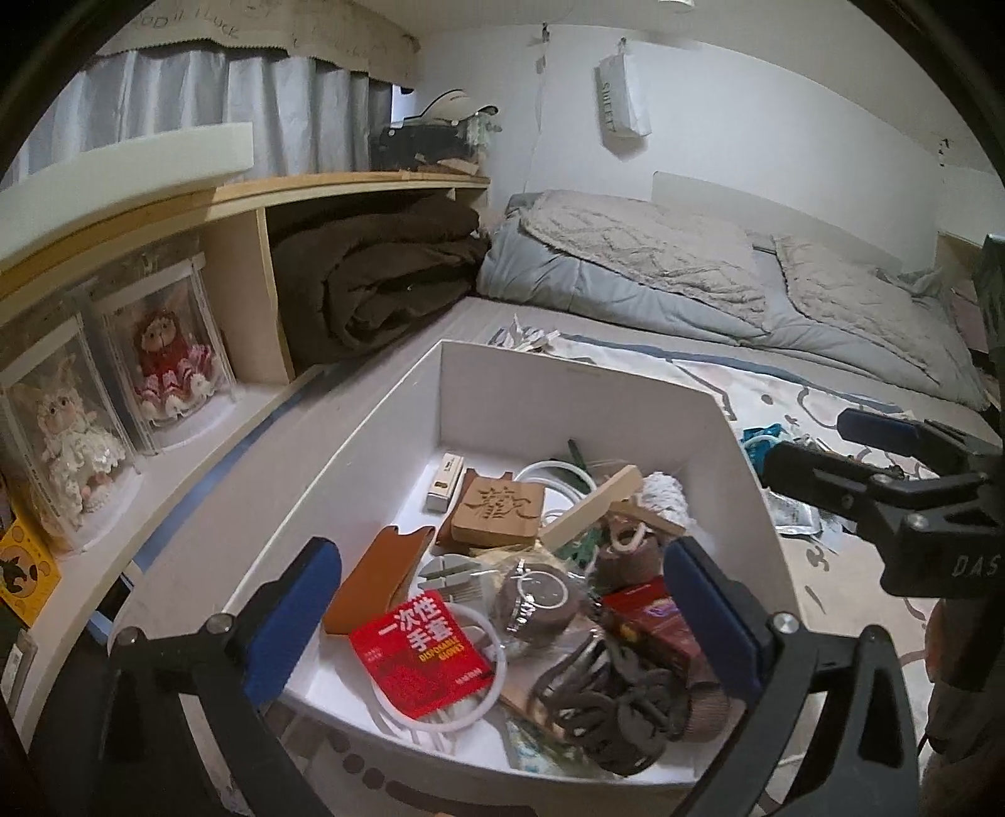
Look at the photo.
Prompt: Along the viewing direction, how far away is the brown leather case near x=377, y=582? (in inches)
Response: Around 8.8 inches

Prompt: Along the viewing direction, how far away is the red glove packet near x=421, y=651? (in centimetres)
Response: Around 18.2 centimetres

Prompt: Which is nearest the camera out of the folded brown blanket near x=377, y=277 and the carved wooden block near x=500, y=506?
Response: The carved wooden block

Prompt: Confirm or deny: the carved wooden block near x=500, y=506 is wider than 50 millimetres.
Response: Yes

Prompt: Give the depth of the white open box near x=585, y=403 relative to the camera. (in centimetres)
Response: Around 35.0 centimetres

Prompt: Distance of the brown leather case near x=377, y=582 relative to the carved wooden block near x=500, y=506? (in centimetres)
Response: Around 11.3 centimetres

